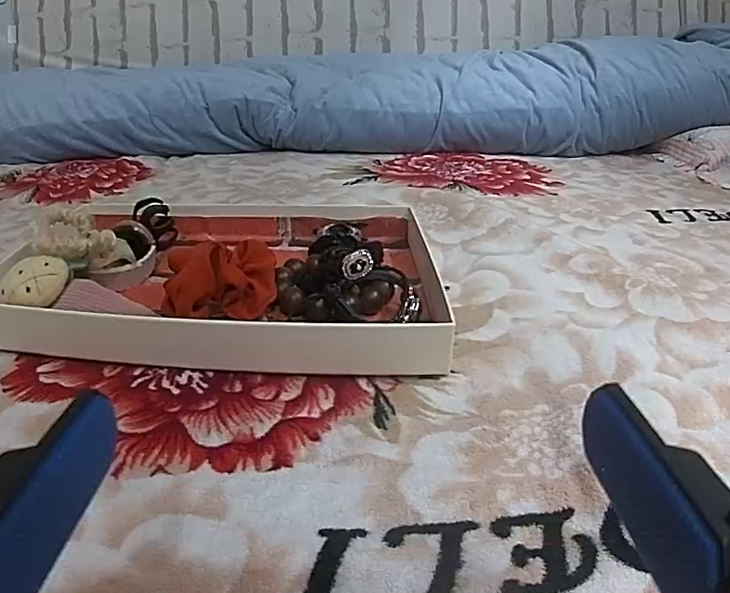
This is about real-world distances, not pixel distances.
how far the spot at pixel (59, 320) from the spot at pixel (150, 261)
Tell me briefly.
About 5.1 inches.
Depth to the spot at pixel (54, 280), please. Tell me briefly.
Estimated at 13.7 inches.
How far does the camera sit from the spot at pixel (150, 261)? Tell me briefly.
About 17.1 inches from the camera.
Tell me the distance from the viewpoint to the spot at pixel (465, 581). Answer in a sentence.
The spot at pixel (465, 581) sits about 7.7 inches away.
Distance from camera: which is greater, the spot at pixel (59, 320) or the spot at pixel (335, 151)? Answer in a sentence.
That's the spot at pixel (335, 151).
